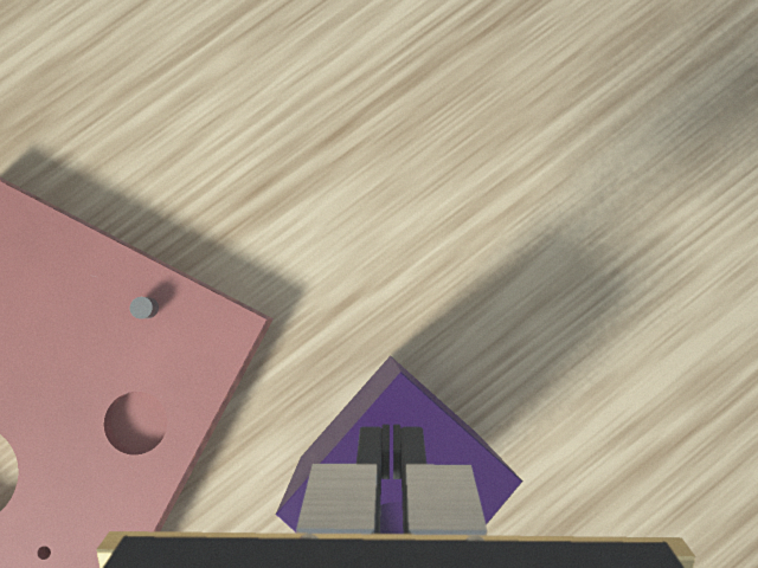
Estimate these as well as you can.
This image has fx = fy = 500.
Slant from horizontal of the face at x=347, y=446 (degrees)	1
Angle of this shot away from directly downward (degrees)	4
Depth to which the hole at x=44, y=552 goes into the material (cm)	0.6
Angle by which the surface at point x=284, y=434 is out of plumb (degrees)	90
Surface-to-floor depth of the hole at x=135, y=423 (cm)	0.7
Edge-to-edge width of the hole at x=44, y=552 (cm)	0.6
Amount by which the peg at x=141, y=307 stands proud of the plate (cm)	0.7
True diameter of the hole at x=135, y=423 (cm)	2.9
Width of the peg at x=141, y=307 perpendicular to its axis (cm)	1.0
